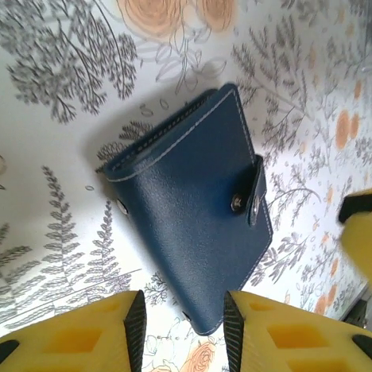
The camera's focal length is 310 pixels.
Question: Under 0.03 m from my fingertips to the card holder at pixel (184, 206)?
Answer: no

